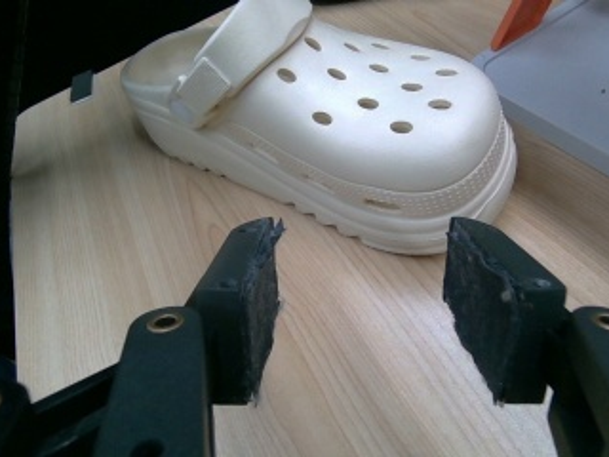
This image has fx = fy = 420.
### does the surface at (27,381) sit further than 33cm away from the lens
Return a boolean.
False

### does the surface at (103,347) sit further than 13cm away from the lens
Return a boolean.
True

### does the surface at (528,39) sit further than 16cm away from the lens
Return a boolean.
True

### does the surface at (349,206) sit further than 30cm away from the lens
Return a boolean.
False

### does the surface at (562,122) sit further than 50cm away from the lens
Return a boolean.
False

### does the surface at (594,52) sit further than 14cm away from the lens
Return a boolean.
True

